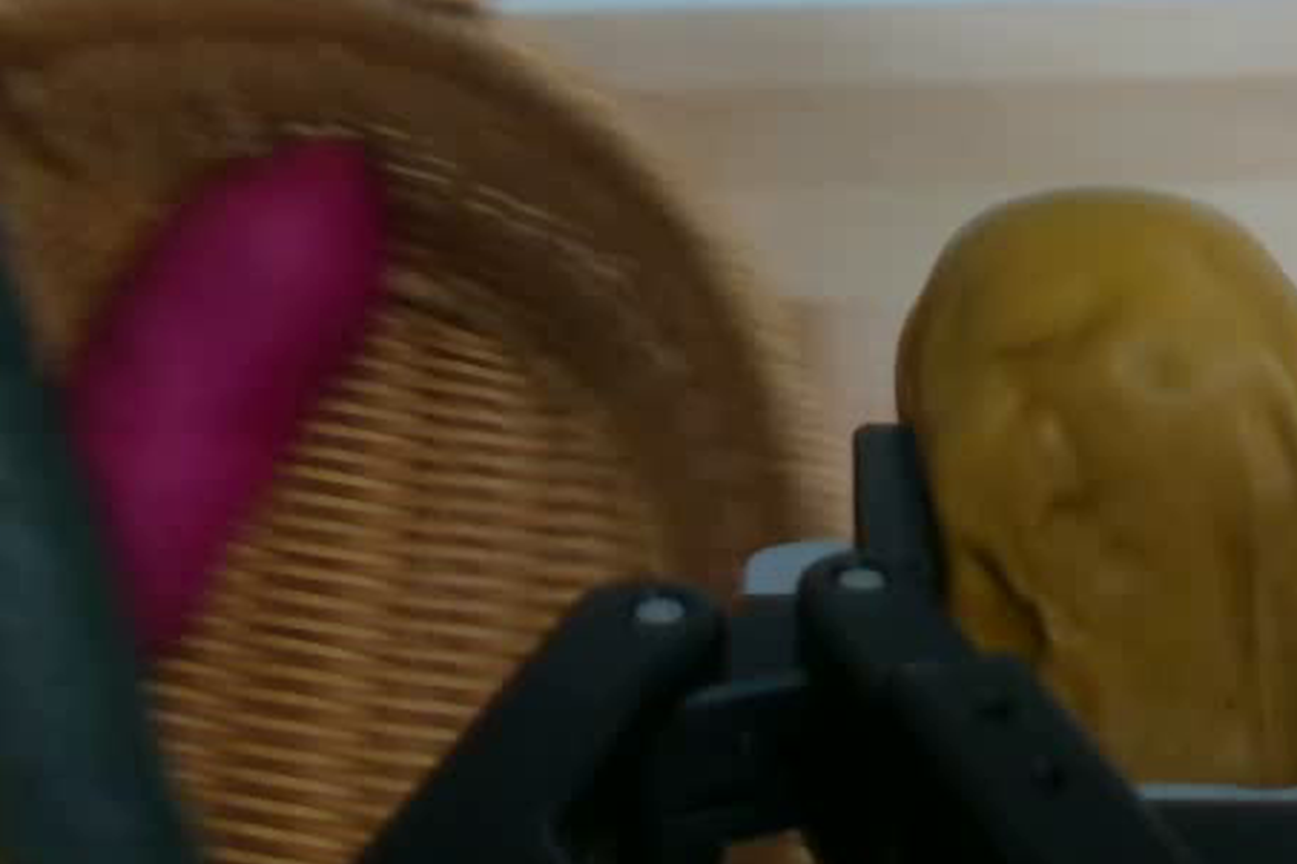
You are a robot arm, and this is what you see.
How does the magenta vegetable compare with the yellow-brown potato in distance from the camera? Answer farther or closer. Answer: farther
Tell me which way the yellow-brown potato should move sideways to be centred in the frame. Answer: left
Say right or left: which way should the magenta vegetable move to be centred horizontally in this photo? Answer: right
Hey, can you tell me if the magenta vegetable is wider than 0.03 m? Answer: Yes.
